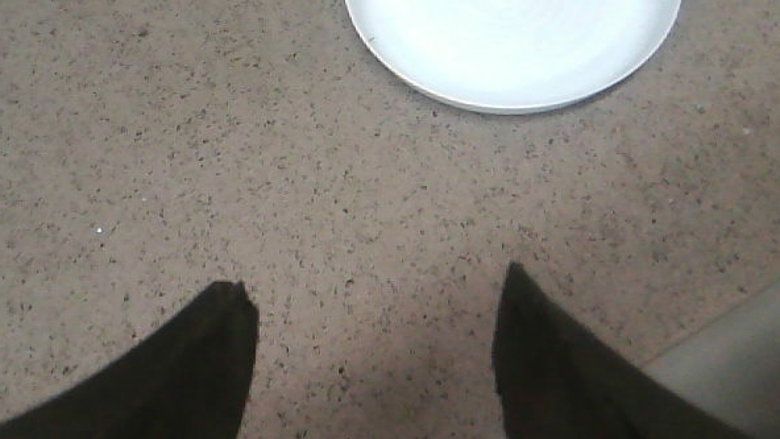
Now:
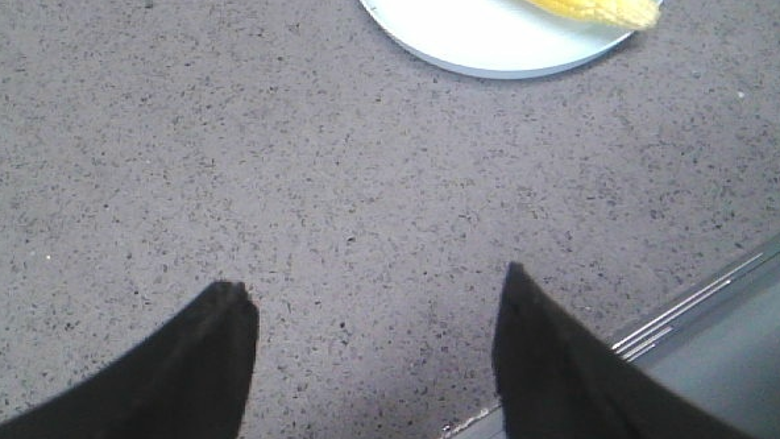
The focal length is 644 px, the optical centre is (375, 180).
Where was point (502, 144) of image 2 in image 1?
[503, 182]
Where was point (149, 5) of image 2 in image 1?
[143, 33]
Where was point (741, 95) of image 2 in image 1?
[746, 131]
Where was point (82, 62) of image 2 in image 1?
[75, 93]
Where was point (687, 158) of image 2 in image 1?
[690, 198]
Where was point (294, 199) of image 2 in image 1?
[292, 240]
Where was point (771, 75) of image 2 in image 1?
[778, 110]
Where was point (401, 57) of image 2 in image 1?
[400, 89]
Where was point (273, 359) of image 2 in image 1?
[272, 408]
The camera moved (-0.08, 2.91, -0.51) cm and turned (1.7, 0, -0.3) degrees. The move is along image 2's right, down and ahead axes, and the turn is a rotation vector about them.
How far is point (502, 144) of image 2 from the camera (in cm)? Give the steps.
Match in image 1: (503, 182)
Lens distortion: small
Corrected for the turn = (503, 182) rotated by (-1.7, 0, 0.3) degrees = (503, 202)
Parallax in y = 202 − 144 = 58 px
Pixels from centre = 202 − 180 = 22 px
Depth = (focal length × move down − pixels from centre × move ahead) / parallax = (644 × 2.91 − 22 × (-0.51)) / 58 = (1874.04 − (-11.22)) / 58 = 1885.26 / 58 = 32.5 cm
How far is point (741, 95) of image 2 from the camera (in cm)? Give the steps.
Match in image 1: (746, 131)
Lens distortion: small
Corrected for the turn = (746, 131) rotated by (-1.7, 0, 0.3) degrees = (746, 152)
Parallax in y = 152 − 95 = 57 px
Pixels from centre = 152 − 180 = -28 px
Depth = (focal length × move down − pixels from centre × move ahead) / parallax = (644 × 2.91 − (-28) × (-0.51)) / 57 = (1874.04 − 14.28) / 57 = 1859.76 / 57 = 32.6 cm
